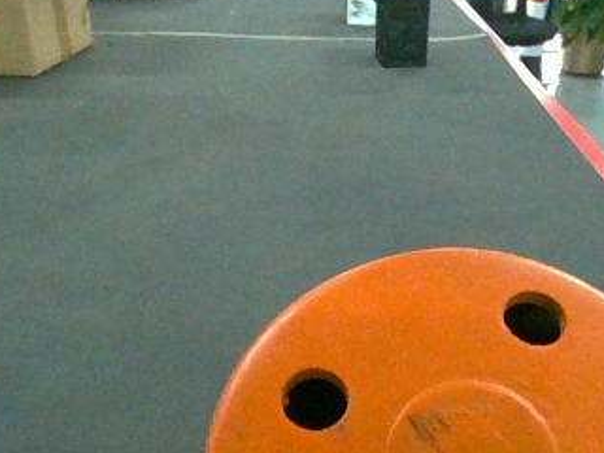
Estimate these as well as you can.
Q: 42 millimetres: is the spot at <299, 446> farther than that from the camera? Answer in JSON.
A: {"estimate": true}
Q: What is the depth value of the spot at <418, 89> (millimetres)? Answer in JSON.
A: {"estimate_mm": 1157}
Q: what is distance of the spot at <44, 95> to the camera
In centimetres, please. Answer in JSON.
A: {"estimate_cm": 111.9}
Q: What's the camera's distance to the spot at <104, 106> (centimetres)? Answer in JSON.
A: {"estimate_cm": 107.1}
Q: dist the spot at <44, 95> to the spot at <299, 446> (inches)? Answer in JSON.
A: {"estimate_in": 44.6}
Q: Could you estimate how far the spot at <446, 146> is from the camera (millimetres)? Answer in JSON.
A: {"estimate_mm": 934}
